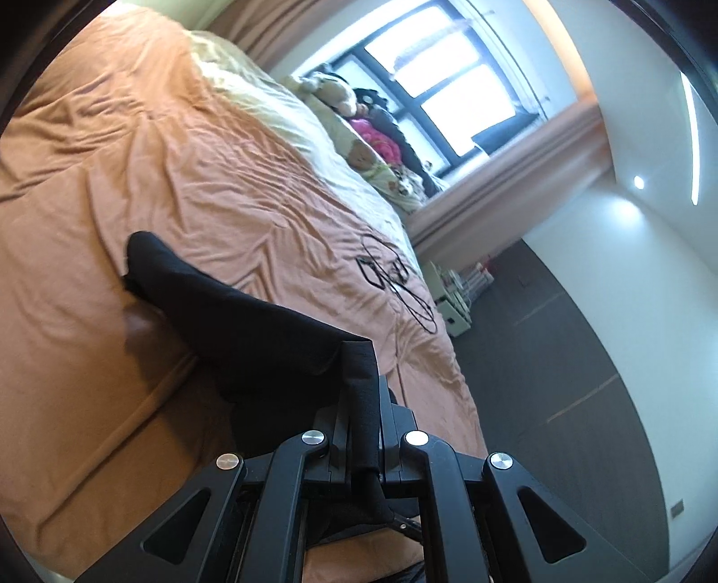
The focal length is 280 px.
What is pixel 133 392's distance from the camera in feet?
0.600

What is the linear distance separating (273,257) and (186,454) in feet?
1.198

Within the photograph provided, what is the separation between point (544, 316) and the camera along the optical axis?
4.989 feet

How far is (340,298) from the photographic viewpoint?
607mm

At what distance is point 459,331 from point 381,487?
1.951 m

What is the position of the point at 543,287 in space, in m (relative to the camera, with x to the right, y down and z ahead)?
(1.250, -0.163, 1.603)

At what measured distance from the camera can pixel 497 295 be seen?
1.834m

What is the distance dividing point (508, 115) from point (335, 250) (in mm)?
2432

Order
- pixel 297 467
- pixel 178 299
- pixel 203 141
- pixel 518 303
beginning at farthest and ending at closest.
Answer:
pixel 518 303
pixel 203 141
pixel 178 299
pixel 297 467

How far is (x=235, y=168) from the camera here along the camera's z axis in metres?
0.509

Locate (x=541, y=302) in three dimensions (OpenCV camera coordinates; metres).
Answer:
(1.206, -0.060, 1.577)

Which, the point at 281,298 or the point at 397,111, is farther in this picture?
the point at 397,111

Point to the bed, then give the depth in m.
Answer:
(188, 189), 0.369 m

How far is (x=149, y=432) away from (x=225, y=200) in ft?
1.335

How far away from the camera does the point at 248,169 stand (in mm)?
554

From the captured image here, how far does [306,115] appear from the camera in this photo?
3.244 ft

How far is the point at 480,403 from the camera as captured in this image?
5.102 ft

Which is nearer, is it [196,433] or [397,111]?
[196,433]
